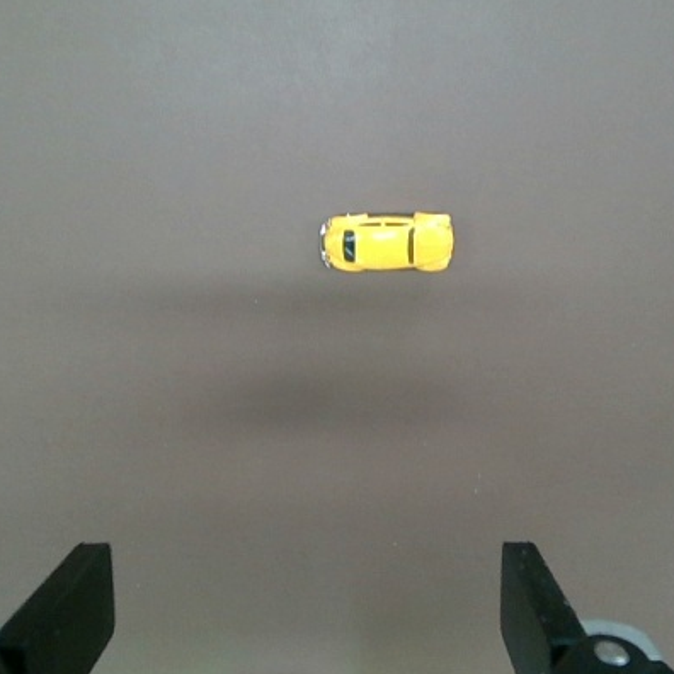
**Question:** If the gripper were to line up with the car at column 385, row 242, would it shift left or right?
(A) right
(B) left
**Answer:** A

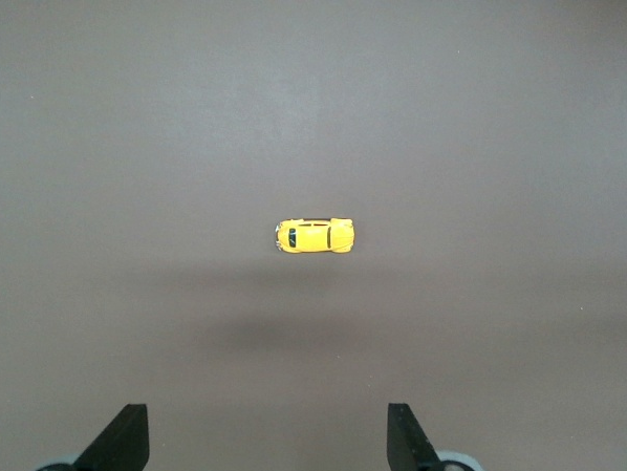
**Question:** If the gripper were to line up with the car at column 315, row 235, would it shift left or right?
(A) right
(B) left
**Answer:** A

